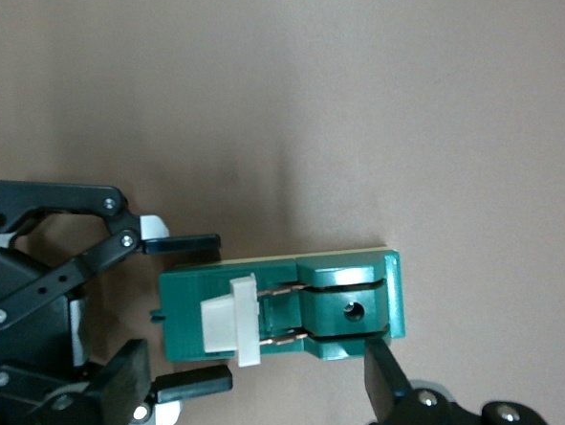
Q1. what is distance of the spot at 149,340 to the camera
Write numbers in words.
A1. Twenty-one centimetres

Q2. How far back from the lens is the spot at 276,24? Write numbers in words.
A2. Twenty centimetres

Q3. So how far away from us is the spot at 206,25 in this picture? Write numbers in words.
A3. Twenty centimetres

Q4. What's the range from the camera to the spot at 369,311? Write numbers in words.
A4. Sixteen centimetres

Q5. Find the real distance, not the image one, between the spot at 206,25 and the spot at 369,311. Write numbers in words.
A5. Seventeen centimetres

